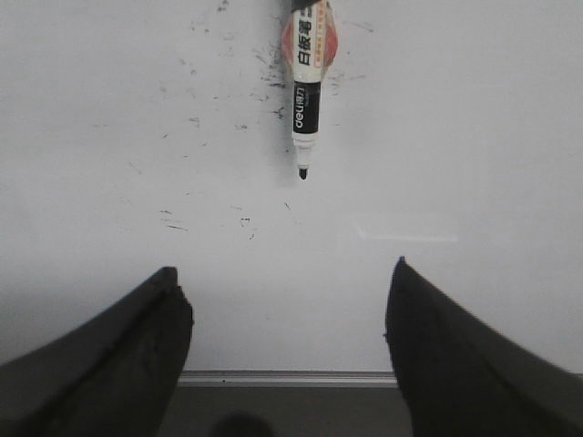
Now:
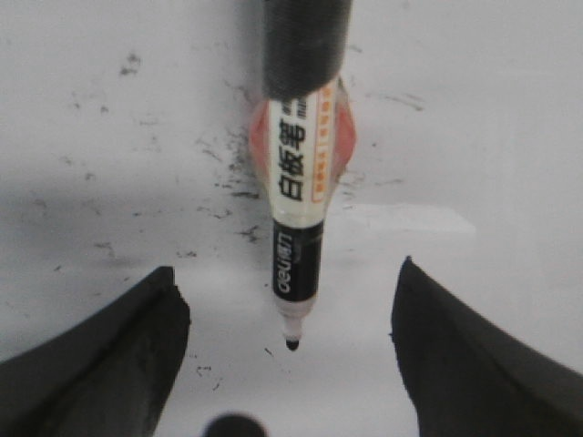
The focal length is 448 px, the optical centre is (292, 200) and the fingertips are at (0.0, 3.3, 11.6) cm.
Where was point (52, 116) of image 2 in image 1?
[178, 35]
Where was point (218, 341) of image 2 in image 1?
[255, 197]
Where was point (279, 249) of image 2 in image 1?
[297, 99]
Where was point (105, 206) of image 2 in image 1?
[198, 92]
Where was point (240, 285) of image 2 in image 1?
[272, 151]
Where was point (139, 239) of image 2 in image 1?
[215, 116]
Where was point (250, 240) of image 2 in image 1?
[278, 117]
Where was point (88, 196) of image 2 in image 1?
[190, 85]
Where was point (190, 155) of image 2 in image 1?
[249, 58]
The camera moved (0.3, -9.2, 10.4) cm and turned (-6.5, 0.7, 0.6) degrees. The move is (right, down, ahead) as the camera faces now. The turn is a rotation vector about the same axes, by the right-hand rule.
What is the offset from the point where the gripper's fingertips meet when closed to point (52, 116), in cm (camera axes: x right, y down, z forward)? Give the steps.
Same point in image 1: (178, 35)
Lens distortion: small
Without the rotation = (178, 35) rotated by (6.5, -0.7, -0.6) degrees = (164, -25)
Disparity in y = -25 − 116 = -141 px
Pixels from centre = -25 − 200 = -225 px
Depth = (focal length × move down − pixels from centre × move ahead) ÷ disparity = (448 × (-9.2) − (-225) × 10.4) ÷ (-141) = (-4121.6 − (-2340)) ÷ (-141) = -1781.6 ÷ (-141) = 12.6 cm
Right of the camera = (x − centre x) × depth ÷ focal length = (52 − 292) × 12.6 ÷ 448 = -6.8 cm
Down from the camera = (y − centre y) × depth ÷ focal length = (116 − 200) × 12.6 ÷ 448 = -2.4 cm
Offset = (right, down, depth) − fingertips = (-6.8, -2.4, 12.6) − (0.0, 3.3, 11.6) = (-6.8, -5.7, 1.0) cm
Would closing now pinch that exact spot? no
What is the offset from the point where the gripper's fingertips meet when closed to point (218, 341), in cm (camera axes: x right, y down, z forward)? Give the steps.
Same point in image 1: (255, 197)
Lens distortion: small
Without the rotation = (255, 197) rotated by (6.5, -0.7, -0.6) degrees = (249, 146)
Disparity in y = 146 − 341 = -195 px
Pixels from centre = 146 − 200 = -54 px
Depth = (focal length × move down − pixels from centre × move ahead) ÷ disparity = (448 × (-9.2) − (-54) × 10.4) ÷ (-195) = (-4121.6 − (-561.6)) ÷ (-195) = -3560 ÷ (-195) = 18.3 cm
Right of the camera = (x − centre x) × depth ÷ focal length = (218 − 292) × 18.3 ÷ 448 = -3.0 cm
Down from the camera = (y − centre y) × depth ÷ focal length = (341 − 200) × 18.3 ÷ 448 = 5.8 cm
Offset = (right, down, depth) − fingertips = (-3.0, 5.8, 18.3) − (0.0, 3.3, 11.6) = (-3.0, 2.5, 6.7) cm
Would closing now pinch that exact spot? no
